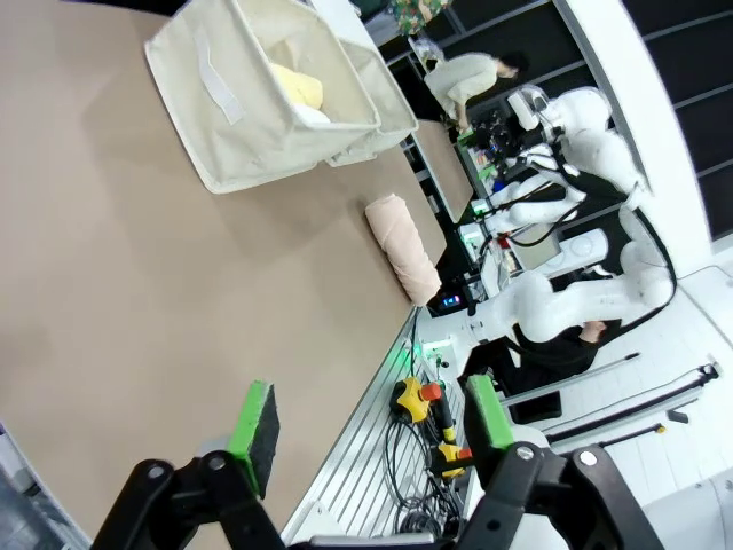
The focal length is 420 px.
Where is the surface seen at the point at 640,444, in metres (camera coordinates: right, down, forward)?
(2.066, 1.220, 2.465)

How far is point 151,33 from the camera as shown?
405 millimetres

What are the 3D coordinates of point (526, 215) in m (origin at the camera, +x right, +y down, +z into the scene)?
(0.819, -0.334, 1.994)

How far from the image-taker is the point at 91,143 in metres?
0.300

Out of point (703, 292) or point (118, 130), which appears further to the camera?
point (703, 292)

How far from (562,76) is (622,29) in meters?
0.940

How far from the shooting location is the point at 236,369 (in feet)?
1.223

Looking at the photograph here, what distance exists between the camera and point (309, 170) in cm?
64.7

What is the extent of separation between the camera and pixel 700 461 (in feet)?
6.321

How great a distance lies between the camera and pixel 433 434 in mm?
988

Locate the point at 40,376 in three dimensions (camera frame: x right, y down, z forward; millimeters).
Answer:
(-214, 63, 209)

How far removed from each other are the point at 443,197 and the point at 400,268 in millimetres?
1388

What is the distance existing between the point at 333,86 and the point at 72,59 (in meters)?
0.409

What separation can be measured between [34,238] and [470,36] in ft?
16.380

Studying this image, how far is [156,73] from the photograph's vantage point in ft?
1.278

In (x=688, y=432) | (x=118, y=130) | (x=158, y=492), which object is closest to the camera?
(x=158, y=492)

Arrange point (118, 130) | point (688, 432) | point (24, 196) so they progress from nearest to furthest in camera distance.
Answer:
point (24, 196) → point (118, 130) → point (688, 432)

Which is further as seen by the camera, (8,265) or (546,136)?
(546,136)

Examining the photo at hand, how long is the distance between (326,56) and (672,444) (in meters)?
3.201

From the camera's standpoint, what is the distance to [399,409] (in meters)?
0.894

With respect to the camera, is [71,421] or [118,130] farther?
[118,130]

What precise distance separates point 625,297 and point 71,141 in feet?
3.515

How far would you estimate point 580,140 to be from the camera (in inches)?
29.50
